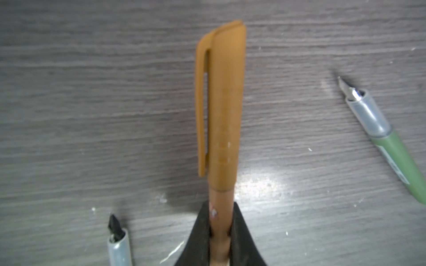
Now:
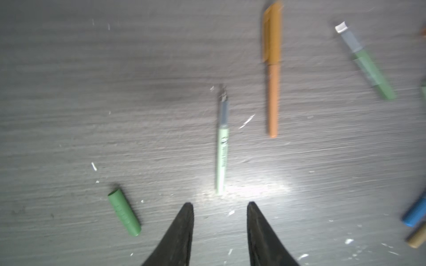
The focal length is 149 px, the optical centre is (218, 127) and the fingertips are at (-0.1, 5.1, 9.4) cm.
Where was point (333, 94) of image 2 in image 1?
[330, 196]
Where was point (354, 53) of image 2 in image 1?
[371, 137]
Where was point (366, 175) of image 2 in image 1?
out of view
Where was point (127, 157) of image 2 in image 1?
out of view
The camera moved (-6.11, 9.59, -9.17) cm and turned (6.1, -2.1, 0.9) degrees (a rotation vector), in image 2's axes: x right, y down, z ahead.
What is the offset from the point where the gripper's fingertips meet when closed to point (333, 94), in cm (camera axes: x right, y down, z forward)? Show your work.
Same point in image 1: (330, 196)
Lens distortion: small
With the camera's turn undone = (330, 196) rotated by (-6.1, 2.1, -0.9) degrees = (347, 217)
Disparity in y = 217 − 94 = 123 px
Pixels from centre = 217 − 127 = 90 px
Depth = (focal length × move down − pixels from centre × move ahead) ÷ disparity = (149 × 9.59 − 90 × (-9.17)) ÷ 123 = (1428.91 − (-825.3)) ÷ 123 = 2254.21 ÷ 123 = 18.3 cm
Right of the camera ≈ 14.1 cm
Down from the camera ≈ -3.8 cm
Offset = (right, down, depth) − fingertips = (14.1, -3.8, 18.3) − (-0.1, 5.1, 9.4) = (14.2, -8.9, 8.9) cm
If I closed now, would that point be between the fingertips? no
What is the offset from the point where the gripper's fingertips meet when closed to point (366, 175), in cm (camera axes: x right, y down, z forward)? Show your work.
Same point in image 1: out of view, so can't triangulate
Depth ≈ 21.4 cm
Right of the camera ≈ 21.4 cm
Down from the camera ≈ 6.5 cm
Offset = (right, down, depth) − fingertips = (21.4, 6.5, 21.4) − (-0.1, 5.1, 9.4) = (21.5, 1.4, 12.0) cm
If I closed now, would that point be between the fingertips? no
